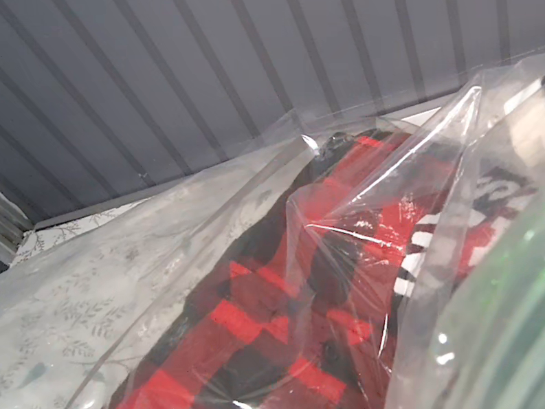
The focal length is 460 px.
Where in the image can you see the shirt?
(247, 366)

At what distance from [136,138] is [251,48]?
0.627 ft

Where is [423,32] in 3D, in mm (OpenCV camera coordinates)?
(172, -183, 501)

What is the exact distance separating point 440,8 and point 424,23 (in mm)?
23

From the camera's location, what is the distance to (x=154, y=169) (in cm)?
66.8

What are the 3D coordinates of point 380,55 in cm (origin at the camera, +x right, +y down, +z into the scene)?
(12.7, -16.2, 52.4)

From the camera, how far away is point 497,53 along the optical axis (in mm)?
507

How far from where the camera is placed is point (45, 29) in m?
0.550

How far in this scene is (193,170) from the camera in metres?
0.662

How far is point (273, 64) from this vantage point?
54.8cm

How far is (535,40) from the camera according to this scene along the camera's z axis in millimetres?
491

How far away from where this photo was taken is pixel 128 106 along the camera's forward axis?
0.605m

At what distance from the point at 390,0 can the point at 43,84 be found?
0.392 metres

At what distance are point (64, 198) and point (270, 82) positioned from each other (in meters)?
0.329

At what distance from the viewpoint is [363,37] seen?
51.4 centimetres
